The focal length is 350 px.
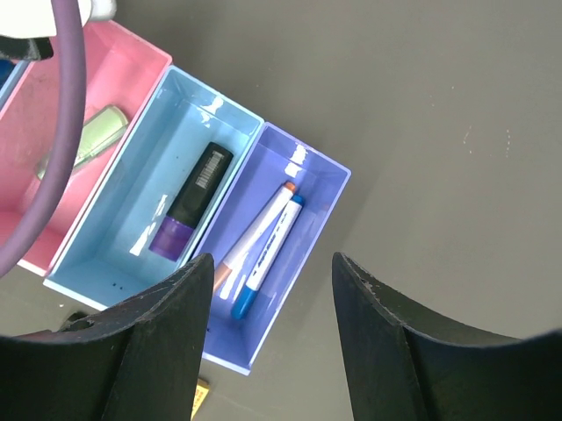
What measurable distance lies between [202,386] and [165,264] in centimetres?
11.8

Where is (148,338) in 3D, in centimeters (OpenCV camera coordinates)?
(-2.8, 2.7, 7.3)

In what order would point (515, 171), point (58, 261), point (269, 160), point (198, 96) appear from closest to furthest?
point (58, 261)
point (198, 96)
point (269, 160)
point (515, 171)

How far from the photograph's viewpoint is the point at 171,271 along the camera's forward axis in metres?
0.303

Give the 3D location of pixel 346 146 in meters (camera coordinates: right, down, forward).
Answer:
(0.063, -0.065, 0.329)

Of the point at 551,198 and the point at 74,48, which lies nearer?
the point at 74,48

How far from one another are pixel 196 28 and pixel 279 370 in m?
0.324

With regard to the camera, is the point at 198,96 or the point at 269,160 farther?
the point at 269,160

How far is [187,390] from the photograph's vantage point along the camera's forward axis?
0.106 meters

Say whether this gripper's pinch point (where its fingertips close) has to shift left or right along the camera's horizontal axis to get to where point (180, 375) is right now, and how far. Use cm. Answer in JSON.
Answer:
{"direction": "left", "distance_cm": 2.5}

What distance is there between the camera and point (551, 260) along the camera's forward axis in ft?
1.225

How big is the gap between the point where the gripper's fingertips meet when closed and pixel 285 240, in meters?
0.170

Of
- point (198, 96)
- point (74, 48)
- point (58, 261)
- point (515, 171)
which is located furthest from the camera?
point (515, 171)

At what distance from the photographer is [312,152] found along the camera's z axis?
0.830 ft

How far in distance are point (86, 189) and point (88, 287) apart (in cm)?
9.2

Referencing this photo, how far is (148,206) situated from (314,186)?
0.148 metres

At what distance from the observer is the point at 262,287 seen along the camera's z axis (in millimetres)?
310

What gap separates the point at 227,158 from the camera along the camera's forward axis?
29.8 centimetres

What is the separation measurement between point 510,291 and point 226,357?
311 millimetres

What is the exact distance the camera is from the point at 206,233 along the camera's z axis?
24.3cm

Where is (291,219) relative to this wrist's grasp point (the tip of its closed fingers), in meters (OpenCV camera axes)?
(0.013, -0.015, 0.160)

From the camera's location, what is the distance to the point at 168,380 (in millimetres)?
86

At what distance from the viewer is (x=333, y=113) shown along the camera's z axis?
0.326 metres

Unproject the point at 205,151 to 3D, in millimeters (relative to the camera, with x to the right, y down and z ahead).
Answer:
(-65, -53, 295)

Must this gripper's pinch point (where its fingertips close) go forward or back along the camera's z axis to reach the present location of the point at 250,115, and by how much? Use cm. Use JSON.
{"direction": "forward", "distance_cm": 9.7}

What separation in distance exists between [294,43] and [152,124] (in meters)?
0.155

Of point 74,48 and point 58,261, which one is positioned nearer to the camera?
point 74,48
